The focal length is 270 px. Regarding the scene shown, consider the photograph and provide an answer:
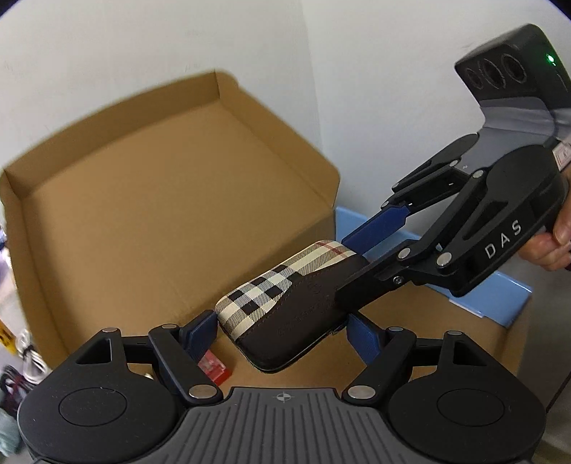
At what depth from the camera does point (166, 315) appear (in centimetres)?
20.4

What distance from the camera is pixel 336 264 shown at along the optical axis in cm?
17.7

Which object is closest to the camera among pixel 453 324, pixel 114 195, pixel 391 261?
pixel 391 261

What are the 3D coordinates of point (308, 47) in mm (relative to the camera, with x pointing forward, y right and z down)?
(426, 45, -352)

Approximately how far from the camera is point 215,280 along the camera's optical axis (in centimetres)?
23.3

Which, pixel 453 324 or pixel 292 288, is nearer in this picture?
pixel 292 288

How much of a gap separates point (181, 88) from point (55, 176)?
0.203 m

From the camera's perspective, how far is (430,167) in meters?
0.178

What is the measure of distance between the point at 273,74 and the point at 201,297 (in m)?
0.380

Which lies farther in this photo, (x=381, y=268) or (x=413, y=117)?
(x=413, y=117)

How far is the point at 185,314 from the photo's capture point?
0.687 ft

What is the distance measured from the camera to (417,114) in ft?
1.175

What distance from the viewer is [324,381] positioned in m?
0.195

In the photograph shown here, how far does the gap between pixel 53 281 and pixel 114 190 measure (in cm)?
11.8

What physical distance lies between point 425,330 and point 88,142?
428 mm

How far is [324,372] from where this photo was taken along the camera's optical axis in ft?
0.666

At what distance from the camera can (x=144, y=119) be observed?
300 mm

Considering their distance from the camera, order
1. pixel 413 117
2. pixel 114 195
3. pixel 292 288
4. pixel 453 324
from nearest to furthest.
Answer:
pixel 292 288 → pixel 453 324 → pixel 114 195 → pixel 413 117

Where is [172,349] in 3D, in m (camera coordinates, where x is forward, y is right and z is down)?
(0.082, -0.039, 0.040)

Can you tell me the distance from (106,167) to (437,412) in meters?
0.348

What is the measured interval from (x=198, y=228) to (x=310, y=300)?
0.149 meters

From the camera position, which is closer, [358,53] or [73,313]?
[73,313]

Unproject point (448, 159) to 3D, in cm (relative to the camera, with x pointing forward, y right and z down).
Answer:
(16.1, 11.5, -5.3)
